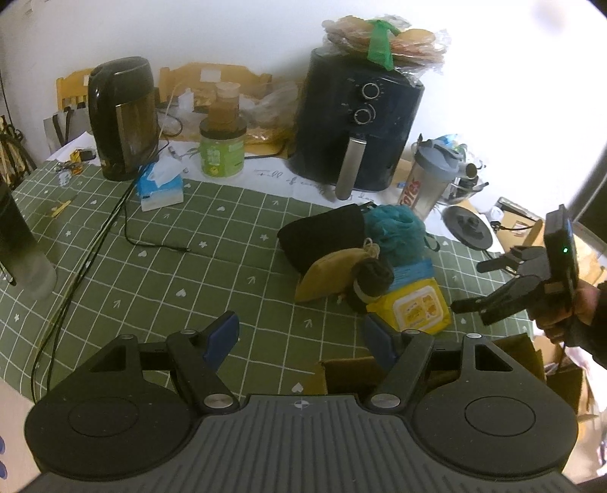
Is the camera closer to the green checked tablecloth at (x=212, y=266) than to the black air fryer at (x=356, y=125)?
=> yes
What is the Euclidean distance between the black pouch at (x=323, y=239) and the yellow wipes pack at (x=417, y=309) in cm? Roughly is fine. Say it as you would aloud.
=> seventeen centimetres
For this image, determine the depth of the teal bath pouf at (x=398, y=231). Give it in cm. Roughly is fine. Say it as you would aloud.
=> forty-one centimetres
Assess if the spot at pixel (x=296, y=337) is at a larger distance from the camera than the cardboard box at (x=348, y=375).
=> yes
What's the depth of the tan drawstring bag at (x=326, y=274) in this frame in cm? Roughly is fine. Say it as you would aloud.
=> thirty-five centimetres
